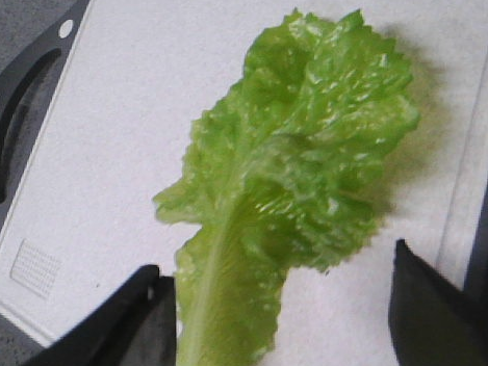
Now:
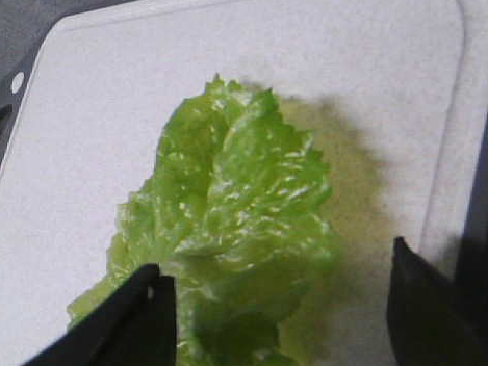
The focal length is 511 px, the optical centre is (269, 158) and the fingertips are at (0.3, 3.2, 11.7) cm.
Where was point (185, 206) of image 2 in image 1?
[270, 109]
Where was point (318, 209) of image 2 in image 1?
[402, 91]
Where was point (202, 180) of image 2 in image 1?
[283, 90]
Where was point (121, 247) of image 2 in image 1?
[196, 154]
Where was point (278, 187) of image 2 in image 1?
[363, 82]
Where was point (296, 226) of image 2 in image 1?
[380, 105]
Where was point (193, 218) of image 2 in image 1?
[277, 118]
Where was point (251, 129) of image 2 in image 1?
[343, 39]
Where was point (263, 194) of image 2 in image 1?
[350, 89]
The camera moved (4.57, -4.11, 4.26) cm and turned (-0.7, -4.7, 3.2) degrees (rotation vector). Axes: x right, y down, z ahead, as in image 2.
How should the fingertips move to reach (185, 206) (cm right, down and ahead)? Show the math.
Match in image 1: (270, 109)
Lens distortion: small
Without the rotation = (270, 109) rotated by (0.7, 4.7, -3.2) degrees = (309, 101)
Disparity in x = 309 - 185 = 124 px
Pixels from centre = 309 - 269 = 40 px
Depth = (focal length * move right - pixels from centre * move ahead) / disparity = (511 * 4.57 - 40 * 4.26) / 124 = (2335.27 - 170.4) / 124 = 2164.87 / 124 = 17.5 cm
Right of the camera = (x - centre x) * depth / focal length = (185 - 269) * 17.5 / 511 = -2.9 cm
Down from the camera = (y - centre y) * depth / focal length = (206 - 158) * 17.5 / 511 = 1.6 cm
Offset = (right, down, depth) - fingertips = (-2.9, 1.6, 17.5) - (0.3, 3.2, 11.7) = (-3.2, -1.6, 5.8) cm
Between the fingers? no
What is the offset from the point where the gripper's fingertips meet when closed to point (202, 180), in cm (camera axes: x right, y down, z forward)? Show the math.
Match in image 1: (283, 90)
Lens distortion: small
Without the rotation = (283, 90) rotated by (0.7, 4.7, -3.2) degrees = (321, 81)
Disparity in x = 321 - 202 = 119 px
Pixels from centre = 321 - 269 = 52 px
Depth = (focal length * move right - pixels from centre * move ahead) / disparity = (511 * 4.57 - 52 * 4.26) / 119 = (2335.27 - 221.52) / 119 = 2113.75 / 119 = 17.8 cm
Right of the camera = (x - centre x) * depth / focal length = (202 - 269) * 17.8 / 511 = -2.3 cm
Down from the camera = (y - centre y) * depth / focal length = (180 - 158) * 17.8 / 511 = 0.8 cm
Offset = (right, down, depth) - fingertips = (-2.3, 0.8, 17.8) - (0.3, 3.2, 11.7) = (-2.6, -2.4, 6.1) cm
Between the fingers? no
